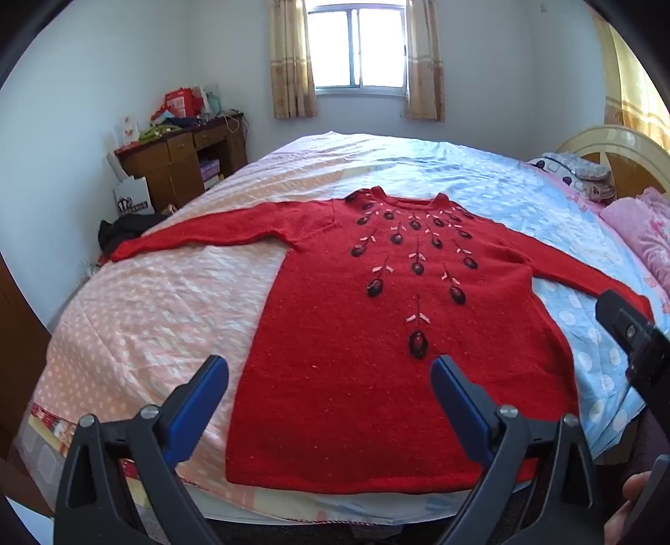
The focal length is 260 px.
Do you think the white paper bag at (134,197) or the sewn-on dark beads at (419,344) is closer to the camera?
The sewn-on dark beads.
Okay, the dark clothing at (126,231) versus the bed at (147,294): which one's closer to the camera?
The bed.
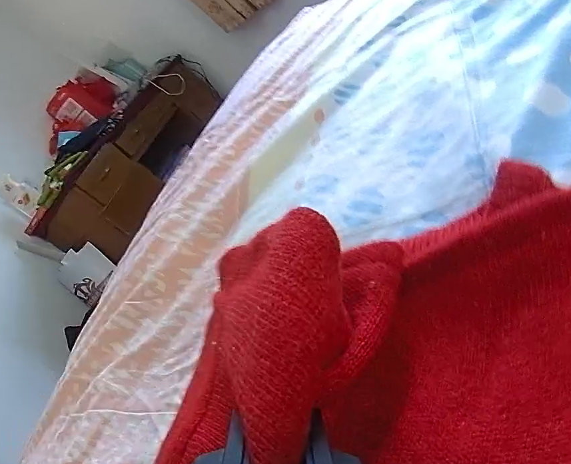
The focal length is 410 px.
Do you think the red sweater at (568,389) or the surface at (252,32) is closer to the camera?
The red sweater at (568,389).
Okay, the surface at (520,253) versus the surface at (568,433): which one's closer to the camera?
The surface at (568,433).
